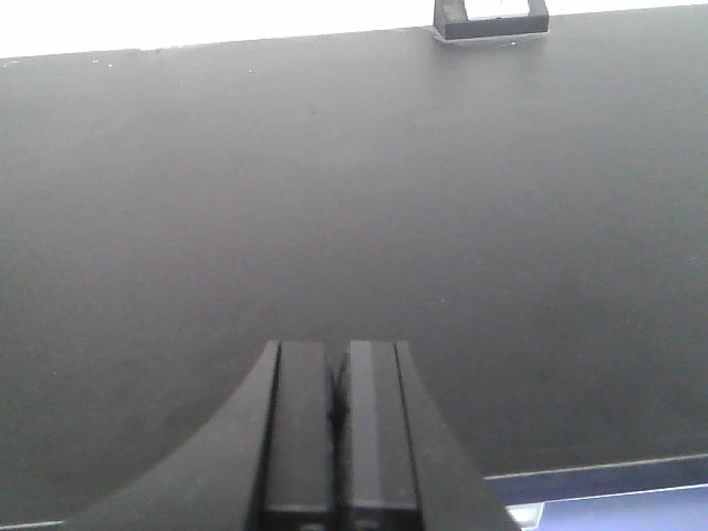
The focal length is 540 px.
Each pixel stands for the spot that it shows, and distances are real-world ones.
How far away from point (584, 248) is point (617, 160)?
0.461ft

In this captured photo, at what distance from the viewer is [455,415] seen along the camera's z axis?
269 millimetres

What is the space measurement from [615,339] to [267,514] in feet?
0.872

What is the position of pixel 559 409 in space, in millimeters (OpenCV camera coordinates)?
(107, 83, 271)

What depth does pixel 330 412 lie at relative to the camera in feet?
0.312

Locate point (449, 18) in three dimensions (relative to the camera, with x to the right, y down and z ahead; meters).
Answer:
(0.158, -0.326, 0.804)

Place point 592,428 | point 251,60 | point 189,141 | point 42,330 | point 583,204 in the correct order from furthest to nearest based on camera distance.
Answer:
point 251,60 > point 189,141 > point 583,204 > point 42,330 > point 592,428

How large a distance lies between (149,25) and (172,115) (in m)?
0.328

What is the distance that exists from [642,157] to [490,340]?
270 mm

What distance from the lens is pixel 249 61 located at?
30.45 inches

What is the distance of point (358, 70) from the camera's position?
715 millimetres

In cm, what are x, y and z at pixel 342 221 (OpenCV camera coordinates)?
(0.1, -1.5, 41.5)

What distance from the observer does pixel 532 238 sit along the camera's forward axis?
38.0 centimetres

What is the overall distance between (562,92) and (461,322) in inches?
15.16

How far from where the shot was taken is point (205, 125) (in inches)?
23.19

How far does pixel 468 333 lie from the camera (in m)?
0.314

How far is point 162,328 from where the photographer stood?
0.328 meters

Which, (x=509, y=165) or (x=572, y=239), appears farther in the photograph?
(x=509, y=165)

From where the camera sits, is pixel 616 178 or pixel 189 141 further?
pixel 189 141

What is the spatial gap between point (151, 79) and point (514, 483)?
0.677 metres

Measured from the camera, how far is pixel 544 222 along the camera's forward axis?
396 millimetres

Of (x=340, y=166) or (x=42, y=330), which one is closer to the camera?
(x=42, y=330)

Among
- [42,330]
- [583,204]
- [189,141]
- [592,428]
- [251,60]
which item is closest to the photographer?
[592,428]
